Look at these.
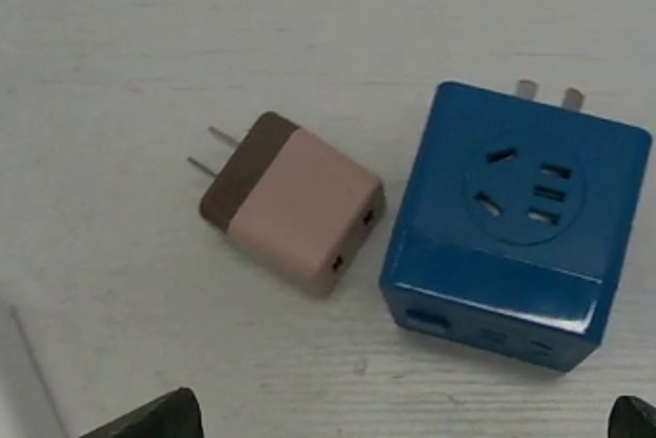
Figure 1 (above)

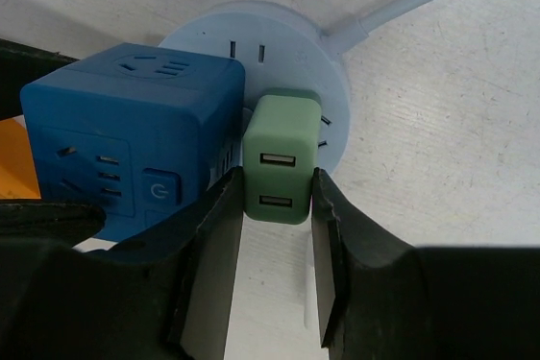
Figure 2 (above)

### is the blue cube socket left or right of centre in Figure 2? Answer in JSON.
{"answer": "left"}

